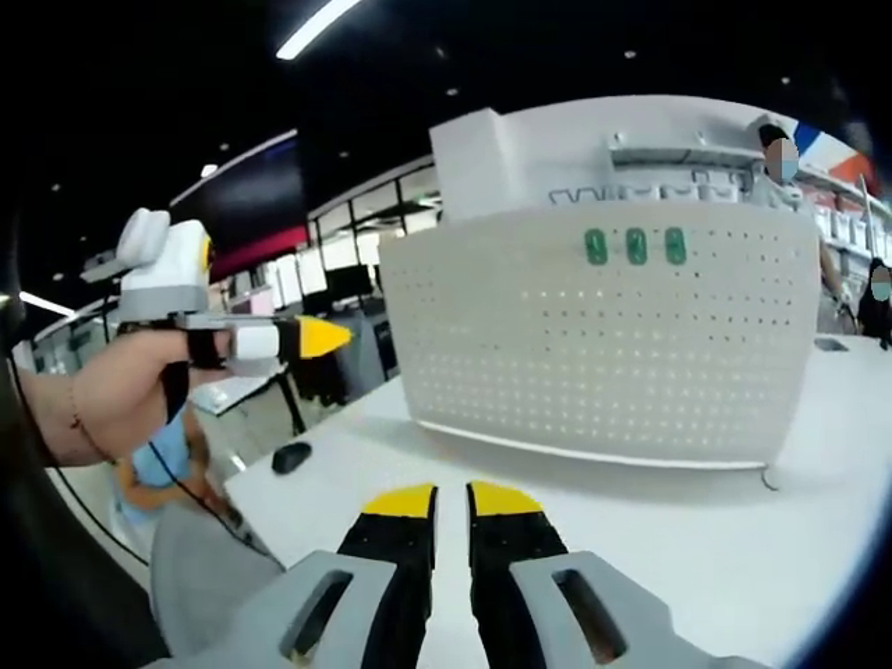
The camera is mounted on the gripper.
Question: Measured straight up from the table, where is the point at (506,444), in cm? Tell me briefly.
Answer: Relative to the table, the height of the point at (506,444) is 0.0 cm.

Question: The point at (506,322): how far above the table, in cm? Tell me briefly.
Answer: Relative to the table, the height of the point at (506,322) is 22.0 cm.

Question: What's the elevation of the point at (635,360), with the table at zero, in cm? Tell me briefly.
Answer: Relative to the table, the height of the point at (635,360) is 17.0 cm.

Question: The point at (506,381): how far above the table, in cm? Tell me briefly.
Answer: Measured up from the table, the point at (506,381) is at 12.5 cm.

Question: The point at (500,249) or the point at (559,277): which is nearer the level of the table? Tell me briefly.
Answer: Of the point at (500,249) and the point at (559,277), the point at (559,277) is lower.

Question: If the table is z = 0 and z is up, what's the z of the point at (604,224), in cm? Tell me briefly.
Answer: The point at (604,224) is 34.3 cm above the table.

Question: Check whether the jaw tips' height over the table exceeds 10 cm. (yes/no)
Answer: Yes

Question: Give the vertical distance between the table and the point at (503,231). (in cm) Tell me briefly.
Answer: Measured up from the table, the point at (503,231) is at 34.8 cm.

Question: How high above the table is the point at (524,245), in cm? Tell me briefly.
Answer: Relative to the table, the height of the point at (524,245) is 32.5 cm.

